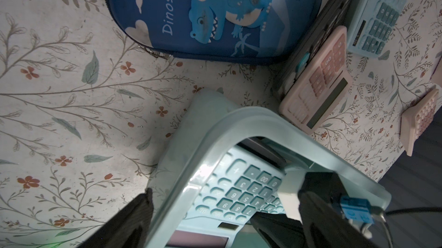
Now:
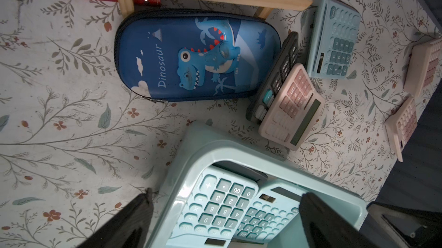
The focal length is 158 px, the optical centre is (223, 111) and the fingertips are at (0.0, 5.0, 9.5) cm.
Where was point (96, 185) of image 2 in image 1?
[81, 152]
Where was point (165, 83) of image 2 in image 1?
[171, 29]
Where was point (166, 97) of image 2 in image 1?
[171, 49]
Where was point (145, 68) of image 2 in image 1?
[146, 3]
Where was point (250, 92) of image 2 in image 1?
[275, 59]
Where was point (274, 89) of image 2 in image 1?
[310, 55]
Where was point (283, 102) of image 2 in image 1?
[314, 74]
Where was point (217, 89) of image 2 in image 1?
[236, 48]
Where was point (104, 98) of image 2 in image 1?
[89, 44]
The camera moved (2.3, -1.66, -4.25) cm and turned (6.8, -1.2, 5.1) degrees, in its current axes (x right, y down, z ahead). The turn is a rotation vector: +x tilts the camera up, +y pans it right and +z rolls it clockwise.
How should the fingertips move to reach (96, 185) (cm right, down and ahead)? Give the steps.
Same point in image 1: (81, 152)
Lens distortion: small, but non-square pixels can throw off triangulation
Depth by eye ≈ 24.0 cm
Right of the camera ≈ -19.5 cm
Down from the camera ≈ 10.5 cm
From the fingertips = (right, down, depth) − fingertips = (-19.5, 10.5, 24.0) − (0.0, 5.0, 9.5) = (-19.5, 5.5, 14.5) cm
Between the fingers? no
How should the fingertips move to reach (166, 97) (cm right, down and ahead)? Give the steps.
Same point in image 1: (171, 49)
Lens distortion: small, but non-square pixels can throw off triangulation
Depth by eye ≈ 21.0 cm
Right of the camera = (x − centre x) × depth / focal length = (166 − 223) × 21.0 / 158 = -7.6 cm
Down from the camera = (y − centre y) × depth / focal length = (97 − 111) × 21.0 / 158 = -1.9 cm
From the fingertips = (right, down, depth) − fingertips = (-7.6, -1.9, 21.0) − (0.0, 5.0, 9.5) = (-7.6, -6.9, 11.5) cm
Between the fingers? no
